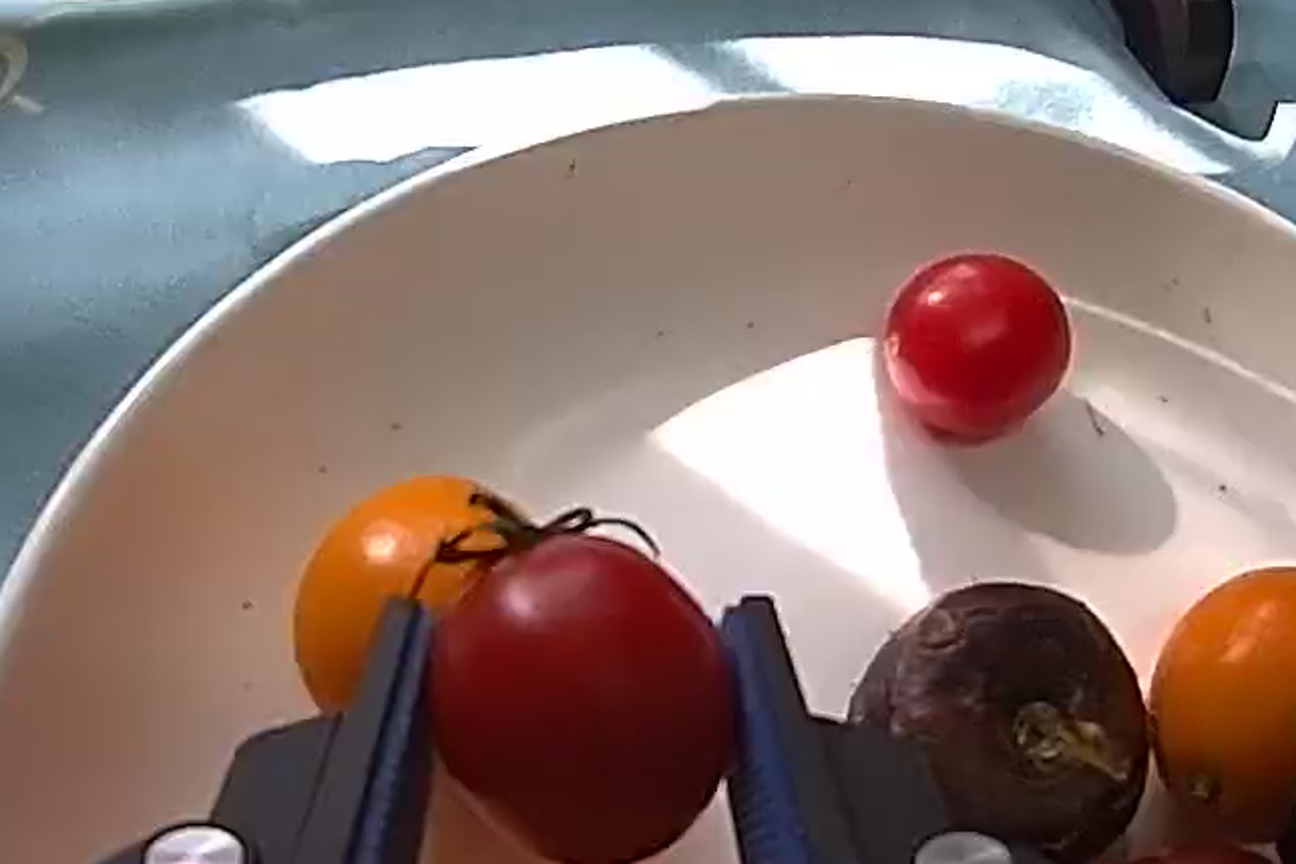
**Leave the leftmost of the two items and take the other. Which one gets taken, the orange tomato at (1246, 690) or the dark purple-brown round fruit at (1005, 720)?**
the orange tomato

**A guess about which side of the orange tomato at (1246, 690) the small red cherry tomato at (975, 348) is on turned out incorrect. Which side was guessed, right or left?**
right

**Should someone behind the camera, looking the same way, grab the small red cherry tomato at (975, 348) with their left or right hand if they want to reach across their body?**
left

**Which half of the photo should I crop off to keep the part of the wide white ceramic plate at (89, 650), left or right?**
right

